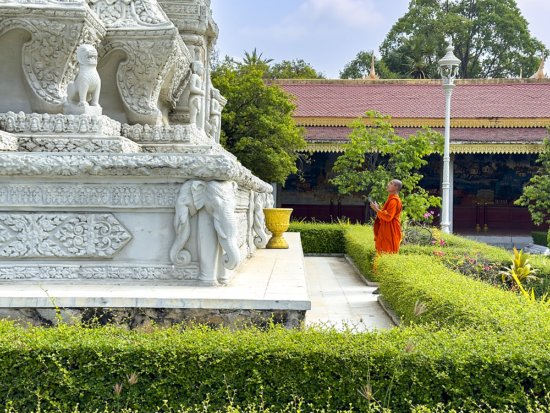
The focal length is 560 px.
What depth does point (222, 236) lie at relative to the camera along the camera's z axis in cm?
464

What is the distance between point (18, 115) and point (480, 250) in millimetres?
6612

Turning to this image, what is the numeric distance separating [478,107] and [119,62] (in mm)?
16773

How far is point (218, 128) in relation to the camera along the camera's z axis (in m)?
10.4

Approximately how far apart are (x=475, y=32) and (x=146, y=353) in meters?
36.8

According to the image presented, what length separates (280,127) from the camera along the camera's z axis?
15.6m

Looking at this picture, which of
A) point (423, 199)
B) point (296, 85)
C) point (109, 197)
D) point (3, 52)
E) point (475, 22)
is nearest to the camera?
point (109, 197)

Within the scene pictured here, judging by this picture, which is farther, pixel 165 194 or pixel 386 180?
pixel 386 180

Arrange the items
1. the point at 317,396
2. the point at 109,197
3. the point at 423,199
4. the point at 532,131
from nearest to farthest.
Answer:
the point at 317,396
the point at 109,197
the point at 423,199
the point at 532,131

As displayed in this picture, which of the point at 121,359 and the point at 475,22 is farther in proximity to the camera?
the point at 475,22

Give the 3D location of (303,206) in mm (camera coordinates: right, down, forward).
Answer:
(1050, -10, 20766)

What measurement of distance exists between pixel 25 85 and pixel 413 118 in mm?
16023

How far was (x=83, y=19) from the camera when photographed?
5527 millimetres

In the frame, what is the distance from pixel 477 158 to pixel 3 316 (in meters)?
19.6

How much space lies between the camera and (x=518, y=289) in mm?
7137

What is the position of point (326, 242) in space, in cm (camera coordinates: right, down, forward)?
(131, 91, 1431)

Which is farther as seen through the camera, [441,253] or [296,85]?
[296,85]

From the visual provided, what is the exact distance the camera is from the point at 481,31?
35219 mm

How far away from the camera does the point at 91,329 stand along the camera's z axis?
3.40 metres

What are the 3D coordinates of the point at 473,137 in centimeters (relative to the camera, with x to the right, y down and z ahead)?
(649, -226, 1833)

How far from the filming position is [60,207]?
15.4 ft

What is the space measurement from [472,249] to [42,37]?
6.78 meters

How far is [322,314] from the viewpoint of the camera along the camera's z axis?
21.4ft
